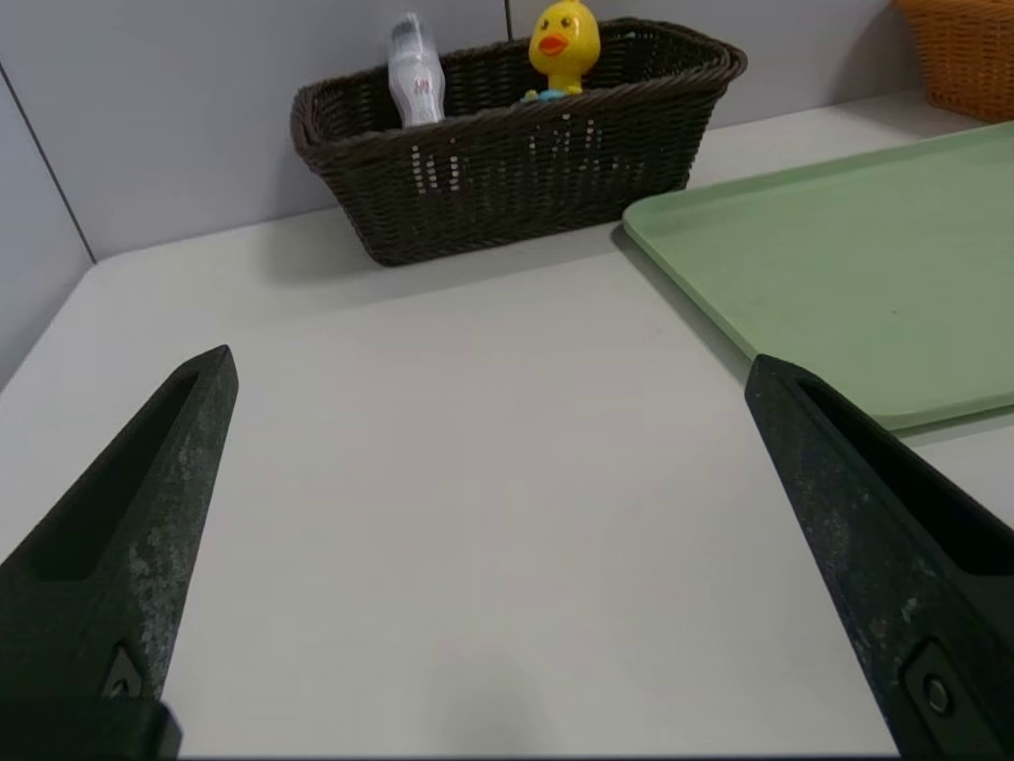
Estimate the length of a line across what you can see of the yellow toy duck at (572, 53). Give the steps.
Physical size ~ 5.2 cm
Opposite edges: (530, 48), (598, 56)
Apparent size = sqrt((598 - 530)**2 + (56 - 48)**2) = 68 px
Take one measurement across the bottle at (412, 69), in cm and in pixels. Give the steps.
Physical size ~ 4.0 cm
Opposite edges: (388, 73), (440, 65)
Apparent size = sqrt((440 - 388)**2 + (73 - 65)**2) = 53 px
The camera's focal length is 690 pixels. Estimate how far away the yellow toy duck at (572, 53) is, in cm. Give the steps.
Depth = focal length * physical size / apparent size = 690 * 5.2 / 68 = 52.8 cm
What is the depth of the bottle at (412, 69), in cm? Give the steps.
Depth = focal length * physical size / apparent size = 690 * 4.0 / 53 = 52.1 cm
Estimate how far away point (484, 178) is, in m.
0.449
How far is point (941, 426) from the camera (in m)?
0.275
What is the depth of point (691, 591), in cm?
23.5
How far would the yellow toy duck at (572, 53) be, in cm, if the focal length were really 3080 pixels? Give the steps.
Depth = focal length * physical size / apparent size = 3080 * 5.2 / 68 = 235.5 cm
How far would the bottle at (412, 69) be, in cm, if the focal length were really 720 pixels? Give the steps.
Depth = focal length * physical size / apparent size = 720 * 4.0 / 53 = 54.3 cm
